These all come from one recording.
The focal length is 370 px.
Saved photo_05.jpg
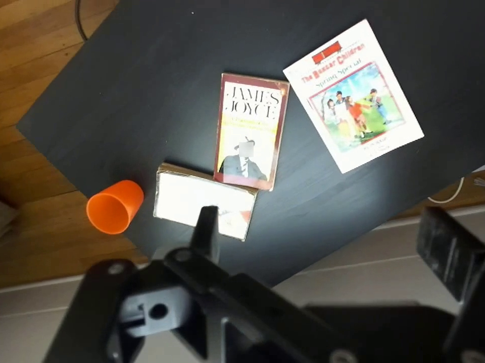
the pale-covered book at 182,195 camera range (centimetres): 66.2
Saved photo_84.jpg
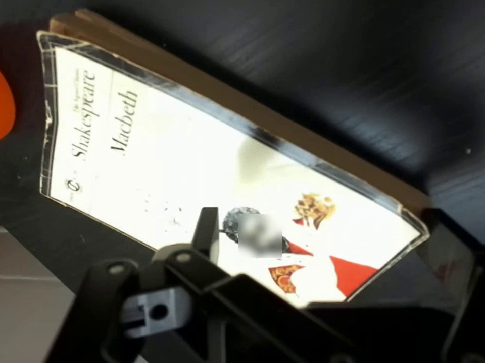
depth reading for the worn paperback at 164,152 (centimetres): 17.1
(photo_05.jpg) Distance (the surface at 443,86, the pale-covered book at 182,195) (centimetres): 45.0
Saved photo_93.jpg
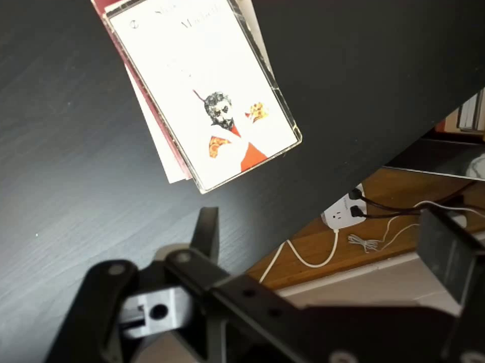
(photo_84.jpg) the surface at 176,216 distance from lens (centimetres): 19.3
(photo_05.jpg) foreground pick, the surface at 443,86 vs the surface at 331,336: surface at 331,336
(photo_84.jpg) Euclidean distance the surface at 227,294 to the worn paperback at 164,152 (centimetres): 9.6
